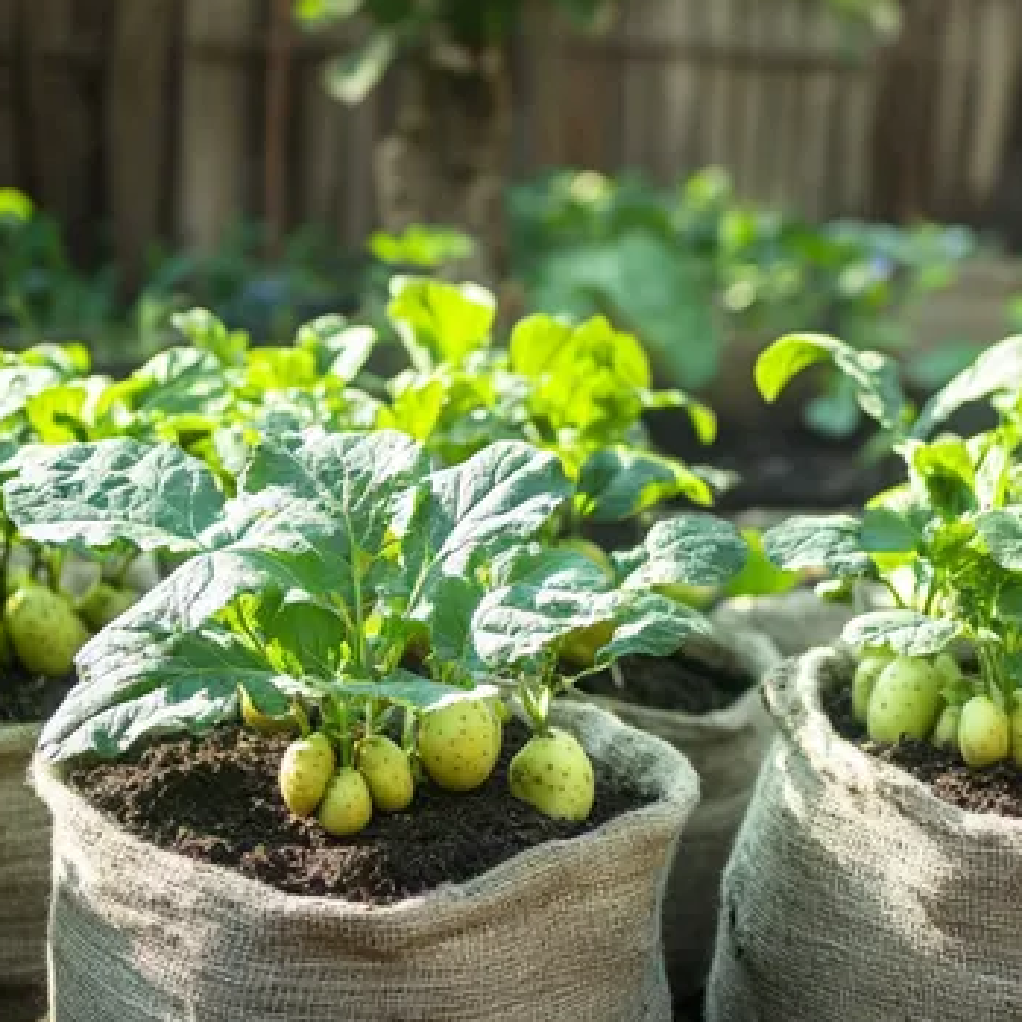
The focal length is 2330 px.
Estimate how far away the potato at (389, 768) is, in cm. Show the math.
Edges: (371, 735), (403, 811)
Actual size ≈ 7.4 cm
Apparent size = √((403 − 371)² + (811 − 735)²) = 82 px
Depth = focal length × actual size / apparent size = 2330 × 7.4 / 82 = 210.3 cm
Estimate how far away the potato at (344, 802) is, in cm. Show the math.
Edges: (344, 767), (344, 837)
Actual size ≈ 6.1 cm
Apparent size = 837 − 767 = 70 px
Depth = focal length × actual size / apparent size = 2330 × 6.1 / 70 = 203.0 cm
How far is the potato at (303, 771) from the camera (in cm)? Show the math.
Edges: (323, 734), (287, 810)
Actual size ≈ 7.5 cm
Apparent size = √((323 − 287)² + (810 − 734)²) = 84 px
Depth = focal length × actual size / apparent size = 2330 × 7.5 / 84 = 208.0 cm
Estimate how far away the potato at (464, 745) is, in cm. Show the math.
Edges: (459, 699), (459, 792)
Actual size ≈ 8.6 cm
Apparent size = 792 − 699 = 93 px
Depth = focal length × actual size / apparent size = 2330 × 8.6 / 93 = 215.5 cm
